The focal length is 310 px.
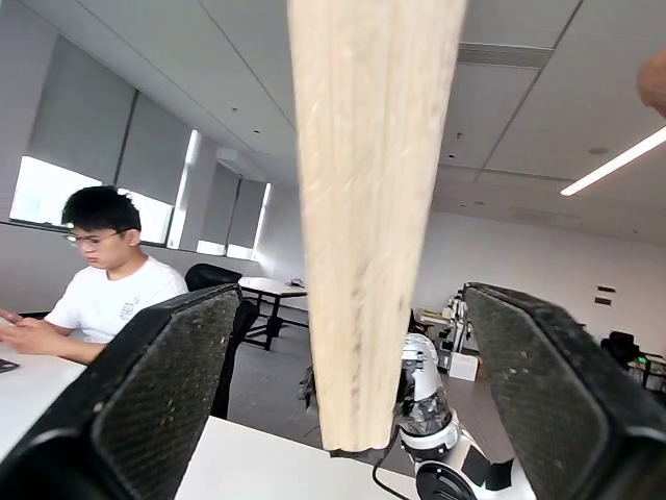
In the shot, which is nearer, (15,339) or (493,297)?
(493,297)

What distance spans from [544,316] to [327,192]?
0.06 meters

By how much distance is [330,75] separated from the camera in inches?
2.87

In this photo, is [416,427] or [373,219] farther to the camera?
[416,427]

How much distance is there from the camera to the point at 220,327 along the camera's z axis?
87mm

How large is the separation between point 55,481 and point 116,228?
3.844 feet

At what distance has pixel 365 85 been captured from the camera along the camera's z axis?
72mm

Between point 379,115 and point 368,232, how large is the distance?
3.0cm

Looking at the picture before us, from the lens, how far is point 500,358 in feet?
0.25

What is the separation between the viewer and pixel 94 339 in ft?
3.61

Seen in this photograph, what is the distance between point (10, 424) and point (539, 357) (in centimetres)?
89.3

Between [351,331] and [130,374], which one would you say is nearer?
[130,374]

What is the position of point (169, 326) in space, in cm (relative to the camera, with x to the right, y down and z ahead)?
(-3.6, 1.1, 6.5)

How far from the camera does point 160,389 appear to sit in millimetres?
62

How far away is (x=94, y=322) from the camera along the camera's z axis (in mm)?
1094

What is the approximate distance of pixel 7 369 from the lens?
77.2 cm

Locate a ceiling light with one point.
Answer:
(614, 160)

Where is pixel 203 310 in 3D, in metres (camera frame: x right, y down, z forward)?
(-0.035, 0.010, 0.079)
